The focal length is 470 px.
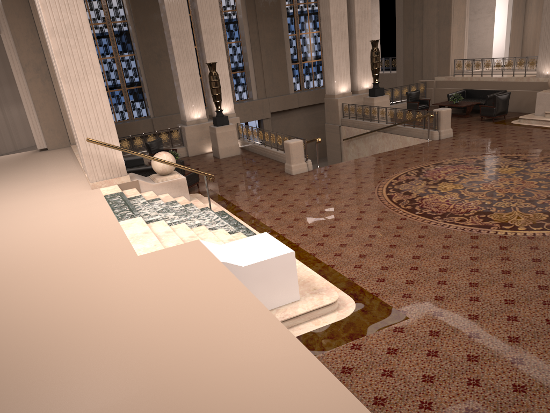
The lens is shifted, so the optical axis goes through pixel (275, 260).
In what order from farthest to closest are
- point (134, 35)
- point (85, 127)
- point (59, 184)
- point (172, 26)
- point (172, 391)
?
1. point (134, 35)
2. point (172, 26)
3. point (59, 184)
4. point (85, 127)
5. point (172, 391)

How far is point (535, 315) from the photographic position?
207 inches

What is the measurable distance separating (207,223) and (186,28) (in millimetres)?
9563

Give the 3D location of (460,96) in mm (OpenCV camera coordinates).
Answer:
(6443, -5717, 16478)

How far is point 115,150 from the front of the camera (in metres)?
8.98

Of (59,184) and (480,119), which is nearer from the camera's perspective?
(59,184)

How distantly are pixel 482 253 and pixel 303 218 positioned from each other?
3.38m

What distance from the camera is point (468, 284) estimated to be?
19.8 ft

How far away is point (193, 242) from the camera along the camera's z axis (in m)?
5.86

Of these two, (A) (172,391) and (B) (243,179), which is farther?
(B) (243,179)

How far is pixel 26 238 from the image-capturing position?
267 inches

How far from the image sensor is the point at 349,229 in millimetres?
8246

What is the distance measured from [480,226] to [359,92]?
11.9 metres

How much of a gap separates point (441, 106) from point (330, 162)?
15.1 ft

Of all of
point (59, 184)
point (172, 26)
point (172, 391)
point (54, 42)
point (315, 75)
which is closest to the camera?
point (172, 391)

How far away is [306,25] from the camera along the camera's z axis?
23.9 meters

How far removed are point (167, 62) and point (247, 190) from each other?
42.0 ft

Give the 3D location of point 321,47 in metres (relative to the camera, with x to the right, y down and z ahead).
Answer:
(2.41, -11.07, 24.59)

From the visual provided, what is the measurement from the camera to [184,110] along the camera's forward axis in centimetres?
1559

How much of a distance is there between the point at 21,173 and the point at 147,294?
8639 millimetres

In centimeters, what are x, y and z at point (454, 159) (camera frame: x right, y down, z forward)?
(439, -247, 1158)

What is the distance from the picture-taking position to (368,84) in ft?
59.6

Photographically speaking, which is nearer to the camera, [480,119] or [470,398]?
[470,398]
